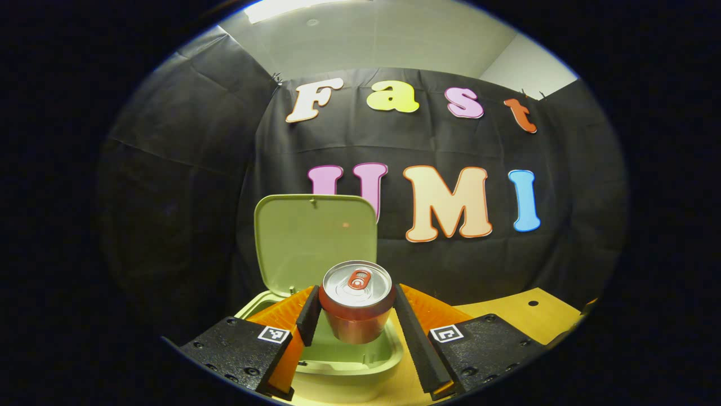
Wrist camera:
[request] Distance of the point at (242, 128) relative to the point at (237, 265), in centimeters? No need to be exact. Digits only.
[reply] 71
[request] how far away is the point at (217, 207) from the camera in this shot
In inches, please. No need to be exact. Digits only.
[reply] 21
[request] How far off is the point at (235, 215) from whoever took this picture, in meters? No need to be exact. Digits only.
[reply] 0.65
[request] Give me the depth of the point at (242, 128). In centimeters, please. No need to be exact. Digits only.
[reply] 59
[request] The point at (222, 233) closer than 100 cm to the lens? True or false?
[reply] true
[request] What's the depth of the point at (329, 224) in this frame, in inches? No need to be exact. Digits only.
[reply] 10
